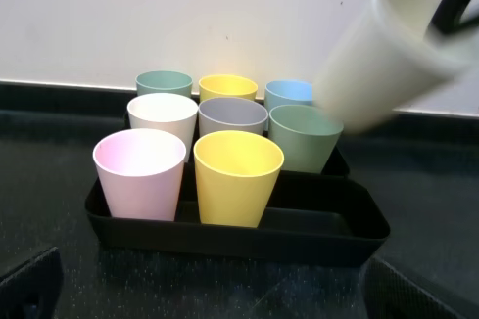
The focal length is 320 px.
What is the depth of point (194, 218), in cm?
33.0
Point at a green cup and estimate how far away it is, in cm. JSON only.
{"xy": [302, 120], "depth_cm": 36.8}
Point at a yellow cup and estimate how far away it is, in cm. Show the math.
Position in the image: (238, 157)
Edge pixels: (233, 224), (240, 131)
Apparent size = √((240 − 233)² + (224 − 131)²) = 93 px
Real size ≈ 8.4 cm
Depth = focal length × real size ÷ apparent size = 320 × 8.4 ÷ 93 = 28.9 cm
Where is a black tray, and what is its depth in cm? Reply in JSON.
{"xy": [325, 210], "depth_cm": 34.7}
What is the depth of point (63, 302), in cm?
24.4
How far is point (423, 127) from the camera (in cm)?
50.2
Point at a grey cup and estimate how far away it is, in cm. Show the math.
Position in the image: (236, 113)
Edge pixels: (198, 117), (267, 115)
Apparent size = √((267 − 198)² + (117 − 115)²) = 69 px
Real size ≈ 7.7 cm
Depth = focal length × real size ÷ apparent size = 320 × 7.7 ÷ 69 = 35.7 cm
